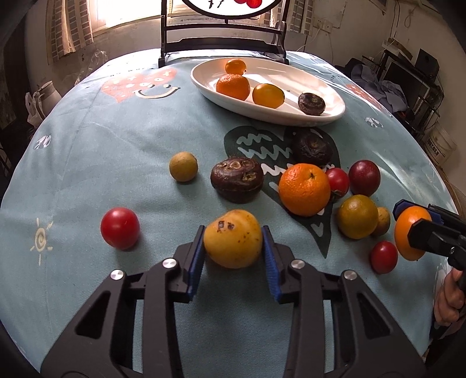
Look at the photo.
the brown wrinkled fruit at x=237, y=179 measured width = 0.041 meters.
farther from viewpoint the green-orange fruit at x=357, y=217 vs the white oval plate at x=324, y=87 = The white oval plate.
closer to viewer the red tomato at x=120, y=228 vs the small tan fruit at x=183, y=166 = The red tomato.
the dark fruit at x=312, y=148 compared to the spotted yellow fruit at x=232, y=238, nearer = The spotted yellow fruit.
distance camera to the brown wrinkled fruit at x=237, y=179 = 0.134 meters.
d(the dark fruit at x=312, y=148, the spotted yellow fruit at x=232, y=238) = 0.133 meters.
